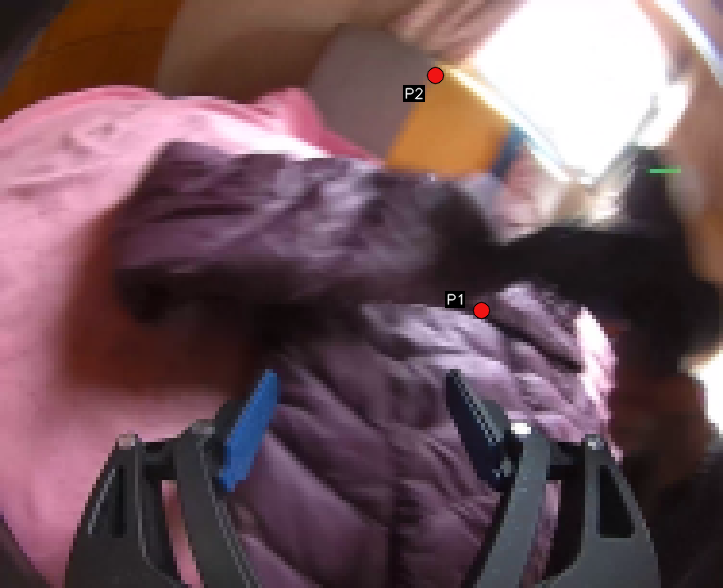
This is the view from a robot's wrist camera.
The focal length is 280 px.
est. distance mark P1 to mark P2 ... 37.7 in
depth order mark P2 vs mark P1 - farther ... mark P2
